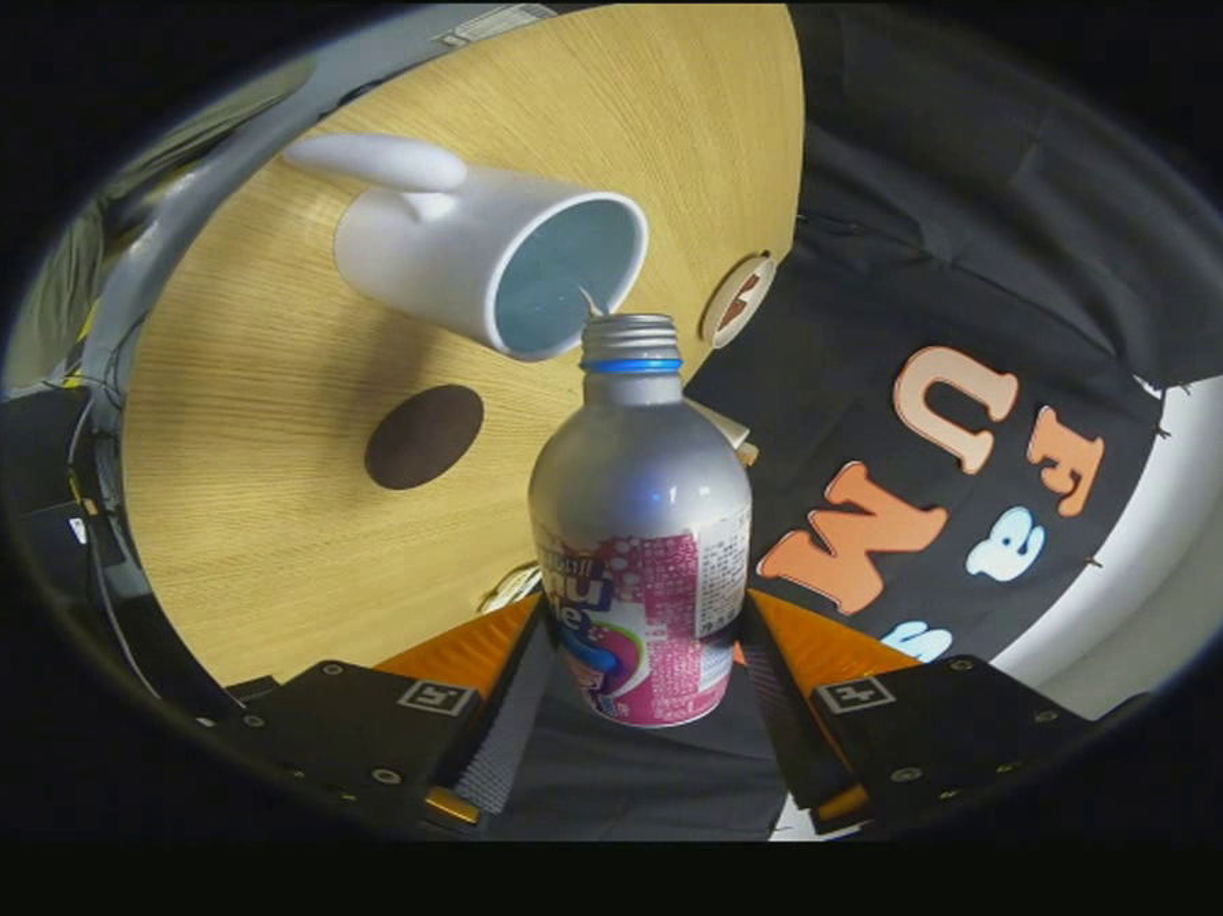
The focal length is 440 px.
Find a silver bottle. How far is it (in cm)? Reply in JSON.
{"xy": [640, 533], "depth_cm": 10.7}
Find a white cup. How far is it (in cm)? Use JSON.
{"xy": [493, 253], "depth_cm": 12.3}
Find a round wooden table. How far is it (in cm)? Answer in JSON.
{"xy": [281, 533], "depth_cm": 18.7}
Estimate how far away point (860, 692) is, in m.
0.069
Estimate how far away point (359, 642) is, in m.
0.307
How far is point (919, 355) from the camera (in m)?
0.765
